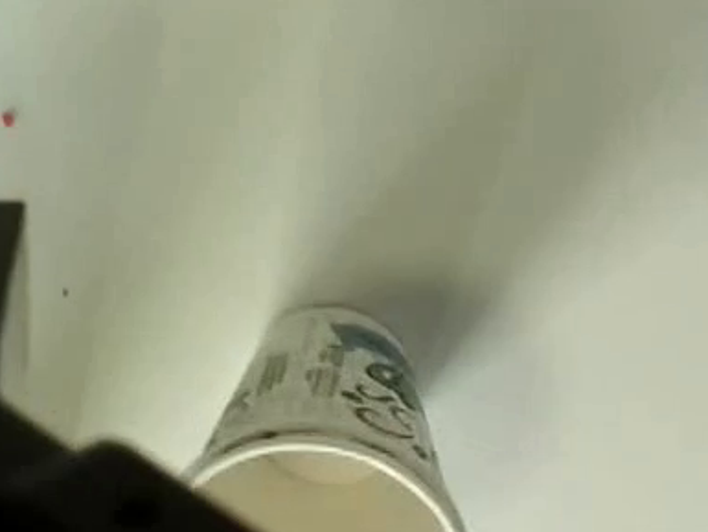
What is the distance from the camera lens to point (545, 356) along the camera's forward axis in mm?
493

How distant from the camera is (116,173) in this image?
0.475m

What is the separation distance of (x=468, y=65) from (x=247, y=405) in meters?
0.137

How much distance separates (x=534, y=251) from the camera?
479 mm

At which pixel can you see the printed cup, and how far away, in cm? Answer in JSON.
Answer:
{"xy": [330, 389], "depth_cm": 40.7}

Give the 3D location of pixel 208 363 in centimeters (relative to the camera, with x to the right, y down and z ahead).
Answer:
(-5.4, 3.6, 49.9)

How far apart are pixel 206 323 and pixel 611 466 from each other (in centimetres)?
15.0

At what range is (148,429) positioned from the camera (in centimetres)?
51.0

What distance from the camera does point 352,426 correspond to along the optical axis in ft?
1.257

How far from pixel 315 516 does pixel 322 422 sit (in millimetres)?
33

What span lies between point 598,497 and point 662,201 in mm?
112

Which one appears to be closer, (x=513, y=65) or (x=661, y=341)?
(x=513, y=65)

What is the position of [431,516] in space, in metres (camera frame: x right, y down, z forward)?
(0.020, 0.069, 0.395)

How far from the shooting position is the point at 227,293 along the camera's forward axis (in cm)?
48.9

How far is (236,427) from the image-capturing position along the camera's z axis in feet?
1.298

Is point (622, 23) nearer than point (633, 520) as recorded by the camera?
Yes

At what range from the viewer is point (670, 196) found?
47.1 centimetres

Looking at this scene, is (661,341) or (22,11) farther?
(661,341)
